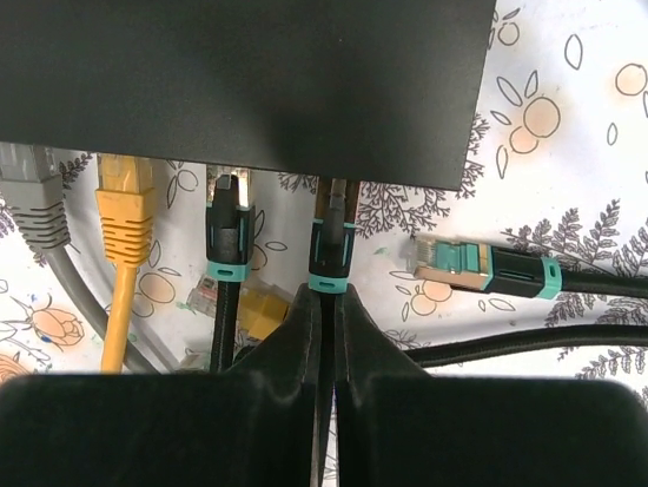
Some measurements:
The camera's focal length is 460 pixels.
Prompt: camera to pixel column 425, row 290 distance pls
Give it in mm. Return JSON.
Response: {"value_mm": 150}

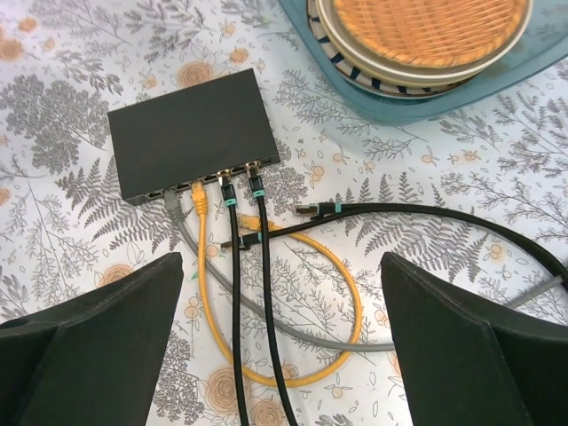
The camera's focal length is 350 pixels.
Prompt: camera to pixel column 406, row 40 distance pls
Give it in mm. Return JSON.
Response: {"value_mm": 320}

